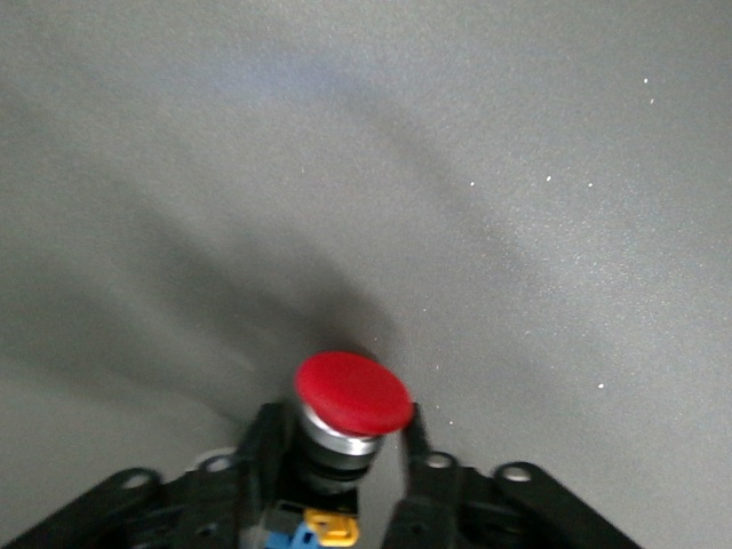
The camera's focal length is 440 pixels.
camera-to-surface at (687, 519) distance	198 millimetres
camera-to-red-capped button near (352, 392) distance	138 millimetres
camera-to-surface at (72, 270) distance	147 millimetres
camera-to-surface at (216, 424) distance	168 millimetres
